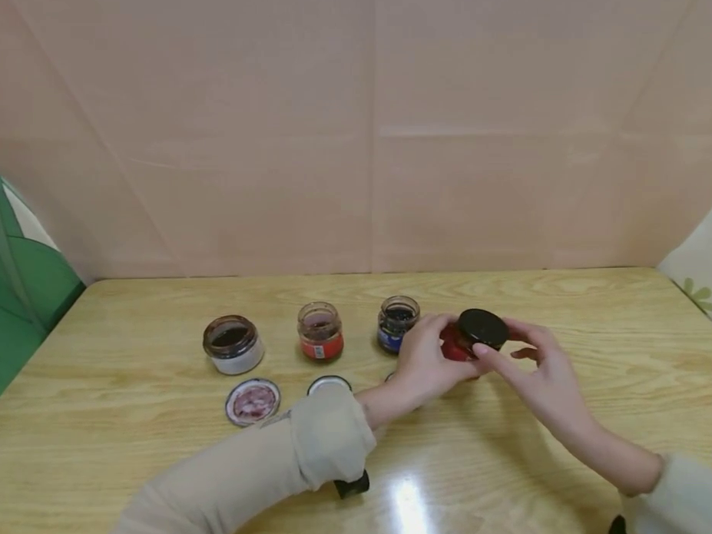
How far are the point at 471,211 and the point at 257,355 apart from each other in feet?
1.25

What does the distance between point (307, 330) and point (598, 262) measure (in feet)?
1.76

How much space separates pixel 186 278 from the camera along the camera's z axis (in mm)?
639

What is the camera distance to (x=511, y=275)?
0.63 metres

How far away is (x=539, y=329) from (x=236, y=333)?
1.245 feet

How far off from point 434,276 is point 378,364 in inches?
8.40

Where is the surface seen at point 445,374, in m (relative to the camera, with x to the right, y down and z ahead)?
(0.087, 0.117, 0.351)

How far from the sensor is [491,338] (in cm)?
40.0

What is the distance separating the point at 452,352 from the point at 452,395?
10.2 cm

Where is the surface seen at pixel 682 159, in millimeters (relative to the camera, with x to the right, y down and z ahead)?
(443, -162, 475)

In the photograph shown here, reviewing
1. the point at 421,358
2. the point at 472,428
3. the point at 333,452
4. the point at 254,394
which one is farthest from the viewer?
the point at 254,394

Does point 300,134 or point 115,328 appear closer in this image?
point 300,134

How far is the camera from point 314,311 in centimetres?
46.7

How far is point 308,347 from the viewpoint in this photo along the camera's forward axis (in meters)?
0.47

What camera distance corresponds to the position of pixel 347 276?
639 mm

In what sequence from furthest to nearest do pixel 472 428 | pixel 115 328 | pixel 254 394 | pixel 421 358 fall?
pixel 115 328, pixel 254 394, pixel 472 428, pixel 421 358

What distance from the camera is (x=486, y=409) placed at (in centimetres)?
43.9

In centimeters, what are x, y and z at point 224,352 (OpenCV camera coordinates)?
(-16.5, 12.0, 46.6)

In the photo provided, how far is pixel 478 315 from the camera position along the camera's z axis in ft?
1.34

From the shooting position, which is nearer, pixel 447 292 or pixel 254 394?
pixel 254 394

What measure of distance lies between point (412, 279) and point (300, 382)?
27.0 cm

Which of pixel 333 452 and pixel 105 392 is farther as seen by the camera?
pixel 105 392

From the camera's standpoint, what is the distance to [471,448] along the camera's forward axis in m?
0.41
